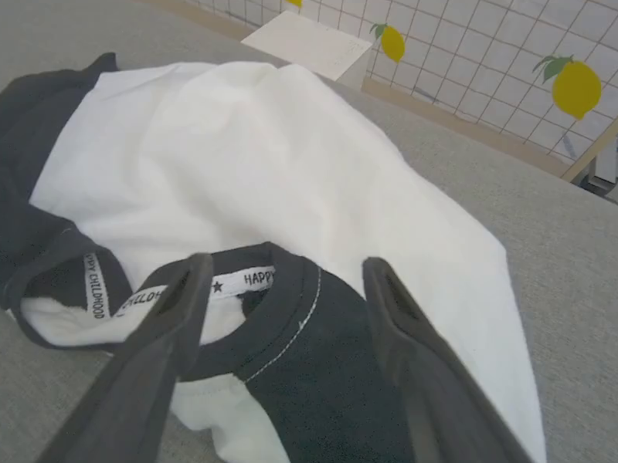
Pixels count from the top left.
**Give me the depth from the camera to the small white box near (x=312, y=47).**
30.4 inches

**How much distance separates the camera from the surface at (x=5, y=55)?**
12.2 inches

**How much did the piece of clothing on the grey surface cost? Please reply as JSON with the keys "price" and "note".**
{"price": null, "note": "The photo doesn't show what the clothing cost."}

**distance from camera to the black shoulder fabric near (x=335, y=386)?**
6.3 inches

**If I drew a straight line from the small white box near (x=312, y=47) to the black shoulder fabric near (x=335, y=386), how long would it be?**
29.6 inches

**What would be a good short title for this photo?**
Gripper Above a Two-Tone Garment

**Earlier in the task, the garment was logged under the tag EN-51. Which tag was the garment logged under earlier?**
EN-51

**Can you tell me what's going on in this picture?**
A white and dark garment lies loosely spread on a grey surface, with two blurry gripper fingers in front of it and a white grid-patterned surface with lemon pictures behind.

